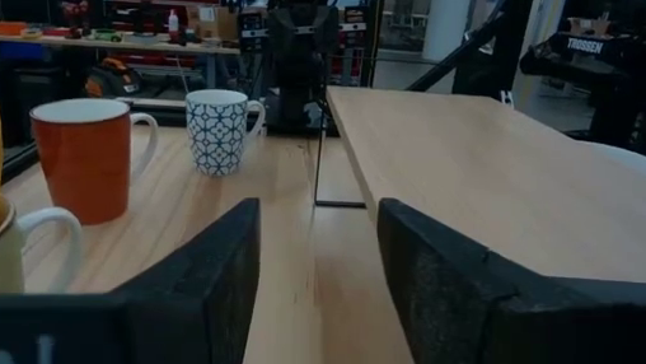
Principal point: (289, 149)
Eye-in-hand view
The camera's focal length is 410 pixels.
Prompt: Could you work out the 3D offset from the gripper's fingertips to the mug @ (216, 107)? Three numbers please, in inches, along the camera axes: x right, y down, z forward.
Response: (-4.1, -2.9, 16.9)

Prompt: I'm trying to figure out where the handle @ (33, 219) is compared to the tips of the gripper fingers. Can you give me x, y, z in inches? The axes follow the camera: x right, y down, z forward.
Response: (-7.1, 1.1, 6.4)

